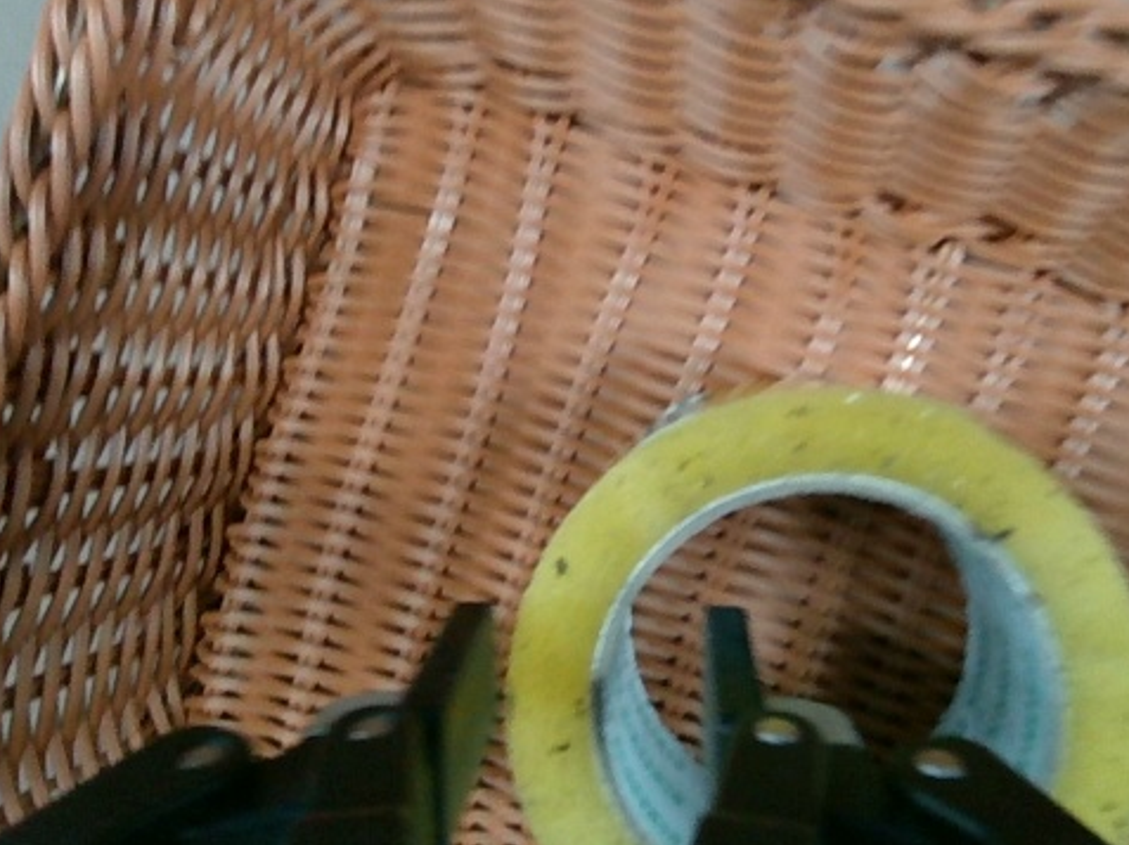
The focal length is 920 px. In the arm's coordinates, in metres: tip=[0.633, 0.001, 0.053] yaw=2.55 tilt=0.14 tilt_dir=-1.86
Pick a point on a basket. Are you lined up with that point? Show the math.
Basket: at (465, 131)
Going straight down, the gripper lands at: (595, 690)
Offset right in the image ≈ -0.033 m
Offset up in the image ≈ 0.115 m
Image right, in the arm's axes = (cos(yaw), sin(yaw)) = (cos(2.55), sin(2.55)) = (-0.830, 0.558)
Image up, in the arm's axes = (-sin(yaw), cos(yaw)) = (-0.558, -0.830)
Move = offset right * image right + offset up * image up = -0.033 * (-0.830, 0.558) + 0.115 * (-0.558, -0.830) = (-0.037, -0.114) m
Target = tip + move = (0.633, 0.001) + (-0.037, -0.114) = (0.596, -0.113) m
Distance to move = sqrt((-0.037)^2 + (-0.114)^2) = 0.120 m
Lined up (within 0.02 m)? 0.120 >= 0.02, so no
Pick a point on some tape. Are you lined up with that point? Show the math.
Tape: at (1059, 675)
Going straight down, the gripper lands at: (595, 690)
Offset right in the image ≈ 0.081 m
Offset up in the image ≈ 0.003 m
Image right, in the arm's axes = (cos(yaw), sin(yaw)) = (cos(2.55), sin(2.55)) = (-0.830, 0.558)
Image up, in the arm's axes = (-sin(yaw), cos(yaw)) = (-0.558, -0.830)
Move = offset right * image right + offset up * image up = 0.081 * (-0.830, 0.558) + 0.003 * (-0.558, -0.830) = (-0.069, 0.043) m
Target = tip + move = (0.633, 0.001) + (-0.069, 0.043) = (0.564, 0.044) m
Distance to move = sqrt((-0.069)^2 + 0.043^2) = 0.081 m
Lined up (within 0.02 m)? 0.081 >= 0.02, so no
